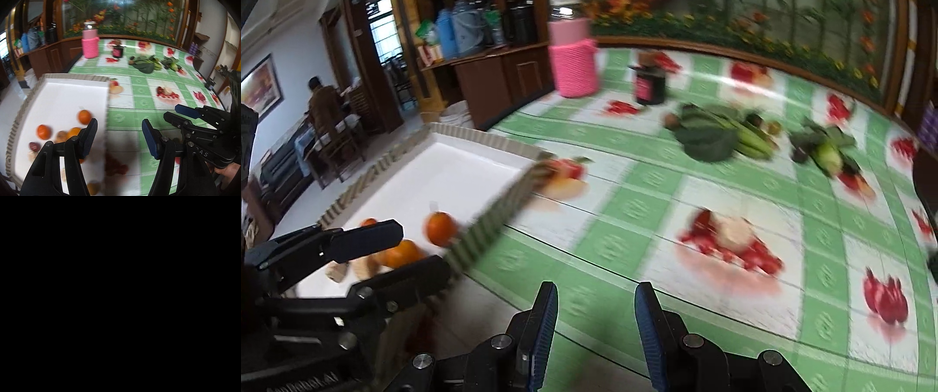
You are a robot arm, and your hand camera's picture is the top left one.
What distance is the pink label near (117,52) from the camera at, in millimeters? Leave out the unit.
412
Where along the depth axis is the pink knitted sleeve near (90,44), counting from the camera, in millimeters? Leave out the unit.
360
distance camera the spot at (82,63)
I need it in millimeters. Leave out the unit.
381
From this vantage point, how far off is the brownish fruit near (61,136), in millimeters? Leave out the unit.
135
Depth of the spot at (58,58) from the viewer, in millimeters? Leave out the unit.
1092
